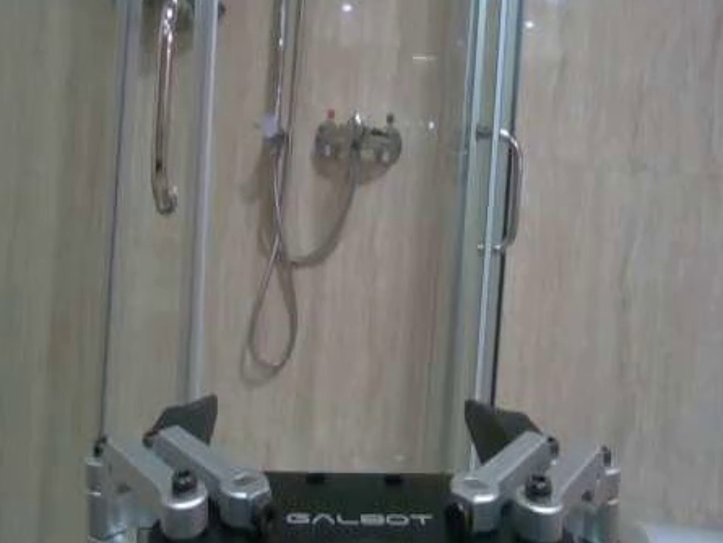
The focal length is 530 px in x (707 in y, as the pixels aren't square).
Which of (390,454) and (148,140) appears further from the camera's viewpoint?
(390,454)

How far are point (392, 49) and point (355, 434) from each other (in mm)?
698

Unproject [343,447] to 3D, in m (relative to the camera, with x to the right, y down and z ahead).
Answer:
(-0.045, 0.308, 1.261)

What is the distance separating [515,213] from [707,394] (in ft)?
2.314

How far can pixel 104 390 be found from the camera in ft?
1.810

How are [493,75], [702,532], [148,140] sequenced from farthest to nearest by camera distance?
[702,532]
[493,75]
[148,140]

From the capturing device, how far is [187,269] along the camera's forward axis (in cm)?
57.7

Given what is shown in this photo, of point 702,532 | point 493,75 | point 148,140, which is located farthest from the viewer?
point 702,532

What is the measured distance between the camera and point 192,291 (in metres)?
0.579

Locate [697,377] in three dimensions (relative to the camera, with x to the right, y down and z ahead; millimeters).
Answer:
(762, 180, 1286)

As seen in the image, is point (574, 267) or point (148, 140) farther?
point (574, 267)

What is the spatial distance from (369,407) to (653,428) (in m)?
0.647

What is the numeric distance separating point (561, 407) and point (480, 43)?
2.171ft

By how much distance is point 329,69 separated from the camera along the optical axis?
1.283 metres

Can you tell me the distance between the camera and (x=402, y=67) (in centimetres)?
128.6

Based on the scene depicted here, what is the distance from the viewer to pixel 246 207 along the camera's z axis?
126.8 cm

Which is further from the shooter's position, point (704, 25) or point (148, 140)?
point (704, 25)

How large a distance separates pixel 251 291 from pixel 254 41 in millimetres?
461

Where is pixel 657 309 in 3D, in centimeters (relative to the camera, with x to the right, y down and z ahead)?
(67.9, 6.4, 128.9)

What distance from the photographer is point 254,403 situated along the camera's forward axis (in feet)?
4.134

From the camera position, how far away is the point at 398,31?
4.226ft

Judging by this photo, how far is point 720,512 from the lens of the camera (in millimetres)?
1276

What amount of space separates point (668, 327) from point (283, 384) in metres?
0.897
